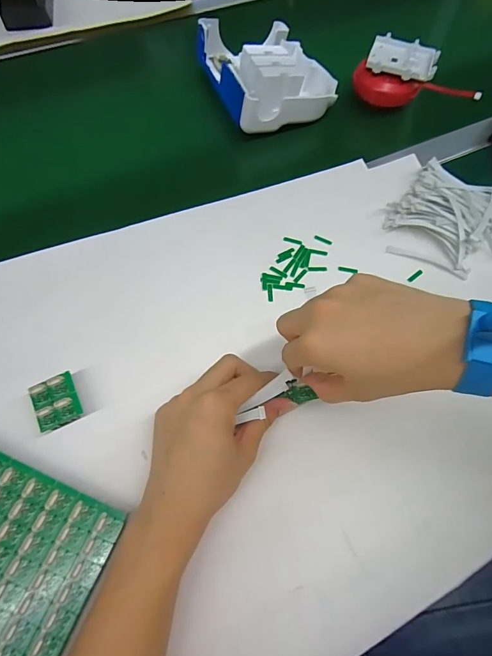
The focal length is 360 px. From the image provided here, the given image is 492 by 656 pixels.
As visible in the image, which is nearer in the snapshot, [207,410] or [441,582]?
[207,410]

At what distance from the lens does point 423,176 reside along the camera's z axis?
1.430 ft

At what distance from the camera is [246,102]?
43.4cm

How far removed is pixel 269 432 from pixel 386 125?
0.512 meters

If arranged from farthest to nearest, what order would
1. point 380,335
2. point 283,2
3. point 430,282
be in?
point 283,2, point 430,282, point 380,335

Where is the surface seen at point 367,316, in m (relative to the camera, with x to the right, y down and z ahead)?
(0.078, -0.007, 0.231)

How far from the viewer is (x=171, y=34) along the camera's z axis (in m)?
0.609

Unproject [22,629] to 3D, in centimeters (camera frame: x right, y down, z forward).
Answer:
(-15.5, 21.0, 25.4)

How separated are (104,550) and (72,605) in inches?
1.48

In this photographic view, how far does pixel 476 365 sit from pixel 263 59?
448mm

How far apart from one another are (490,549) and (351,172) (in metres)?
0.417

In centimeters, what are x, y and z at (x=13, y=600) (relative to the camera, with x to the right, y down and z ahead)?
(-16.5, 19.5, 26.0)

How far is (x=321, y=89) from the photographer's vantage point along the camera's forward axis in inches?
19.50

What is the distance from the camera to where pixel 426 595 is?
0.958 ft

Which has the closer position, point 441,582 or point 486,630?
point 441,582

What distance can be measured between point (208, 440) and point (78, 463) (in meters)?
0.136

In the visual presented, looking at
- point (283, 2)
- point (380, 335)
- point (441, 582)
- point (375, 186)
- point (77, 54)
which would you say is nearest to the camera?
point (380, 335)

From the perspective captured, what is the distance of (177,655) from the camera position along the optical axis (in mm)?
264

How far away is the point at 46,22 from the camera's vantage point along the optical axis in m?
0.566

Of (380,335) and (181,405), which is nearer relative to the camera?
(380,335)

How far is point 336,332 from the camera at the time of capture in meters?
0.230

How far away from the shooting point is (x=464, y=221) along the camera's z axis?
406 mm

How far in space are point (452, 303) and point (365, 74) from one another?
421 millimetres
